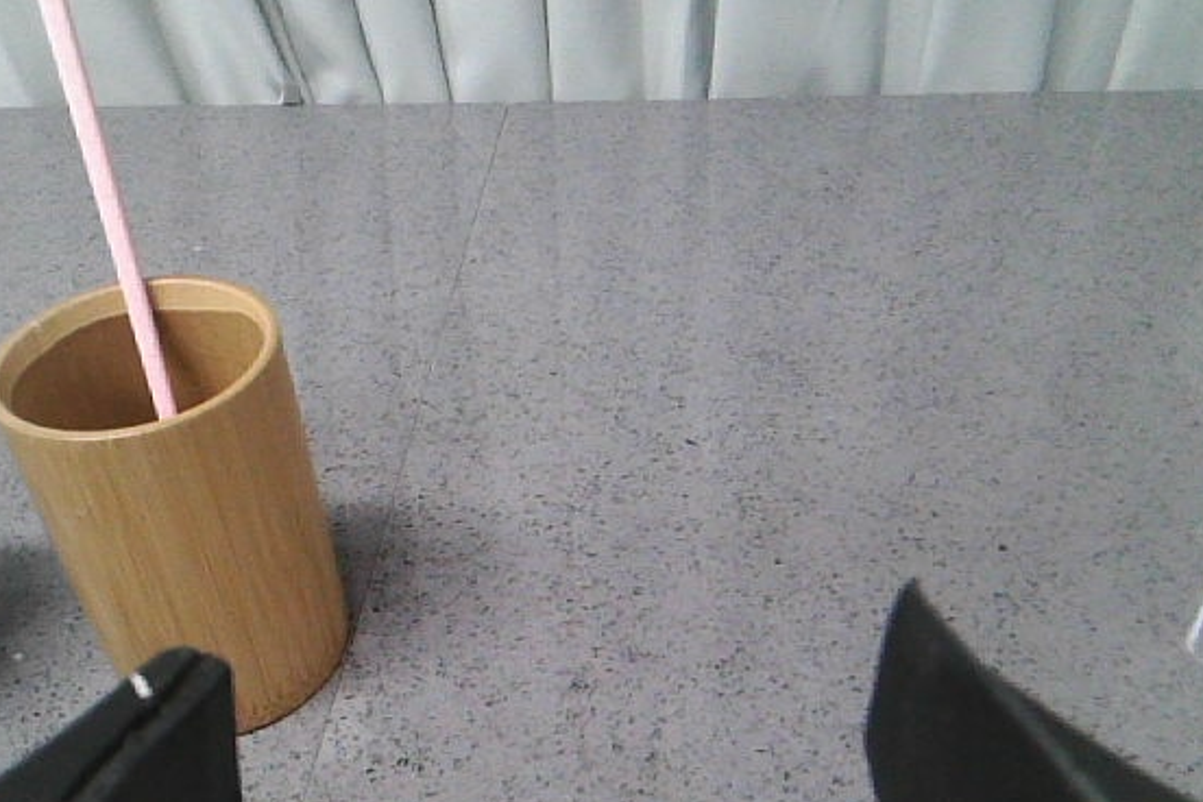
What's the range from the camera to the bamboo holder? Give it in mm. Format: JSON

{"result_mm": 301}

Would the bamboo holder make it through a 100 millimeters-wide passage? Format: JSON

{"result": true}

